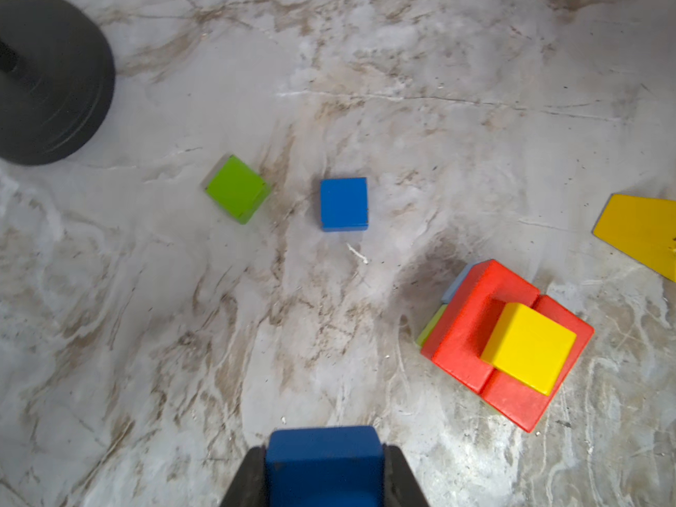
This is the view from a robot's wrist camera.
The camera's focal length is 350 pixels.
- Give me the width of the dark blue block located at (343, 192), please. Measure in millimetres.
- Approximately 29mm.
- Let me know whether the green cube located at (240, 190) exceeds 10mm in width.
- Yep.
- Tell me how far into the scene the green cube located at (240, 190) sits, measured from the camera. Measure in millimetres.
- Approximately 225mm.
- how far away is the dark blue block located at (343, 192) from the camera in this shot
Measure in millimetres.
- Approximately 221mm.
